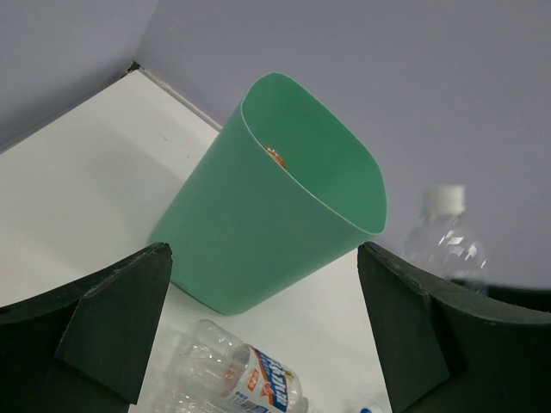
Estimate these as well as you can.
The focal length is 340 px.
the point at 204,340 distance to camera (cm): 38.4
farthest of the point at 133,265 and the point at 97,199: point at 97,199
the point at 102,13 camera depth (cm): 48.5
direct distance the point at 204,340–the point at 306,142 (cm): 30.3
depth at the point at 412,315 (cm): 9.2
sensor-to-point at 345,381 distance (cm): 55.2
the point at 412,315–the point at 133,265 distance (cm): 8.8
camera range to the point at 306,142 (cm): 49.9
